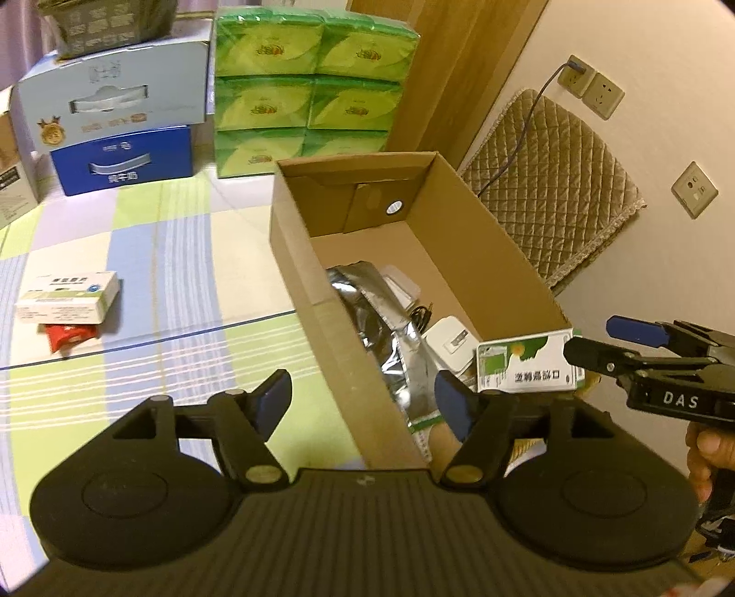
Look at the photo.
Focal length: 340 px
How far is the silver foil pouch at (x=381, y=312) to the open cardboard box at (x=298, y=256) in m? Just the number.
0.092

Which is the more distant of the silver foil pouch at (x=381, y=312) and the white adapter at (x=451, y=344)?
white adapter

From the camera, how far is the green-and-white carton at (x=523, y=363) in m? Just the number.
0.304

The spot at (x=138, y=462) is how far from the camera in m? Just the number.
0.054

